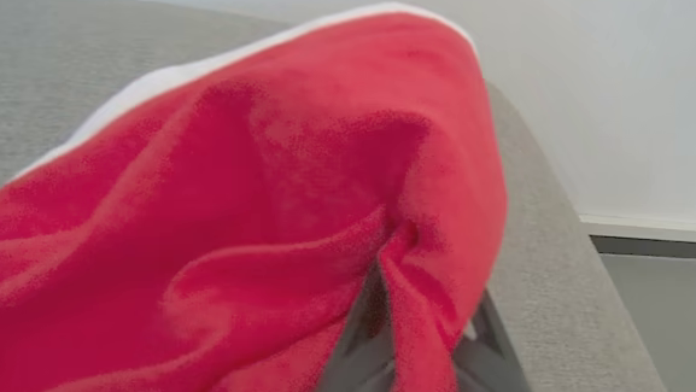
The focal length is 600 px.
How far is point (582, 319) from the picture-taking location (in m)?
0.265

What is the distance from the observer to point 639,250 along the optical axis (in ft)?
2.547

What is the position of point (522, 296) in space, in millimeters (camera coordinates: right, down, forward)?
(81, 46, 263)

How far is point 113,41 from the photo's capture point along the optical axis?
322 mm

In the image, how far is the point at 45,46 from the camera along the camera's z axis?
30.2 centimetres

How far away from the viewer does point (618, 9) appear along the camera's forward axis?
0.527m

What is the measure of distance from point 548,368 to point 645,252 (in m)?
0.651

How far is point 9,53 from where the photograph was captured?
29.1cm

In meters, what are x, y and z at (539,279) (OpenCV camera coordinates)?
(0.094, 0.040, 0.278)

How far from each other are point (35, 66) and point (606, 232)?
0.654 metres

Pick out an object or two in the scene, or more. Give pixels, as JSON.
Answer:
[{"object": "garment", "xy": [156, 335]}]

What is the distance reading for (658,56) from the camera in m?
0.559

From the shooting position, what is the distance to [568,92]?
1.910ft
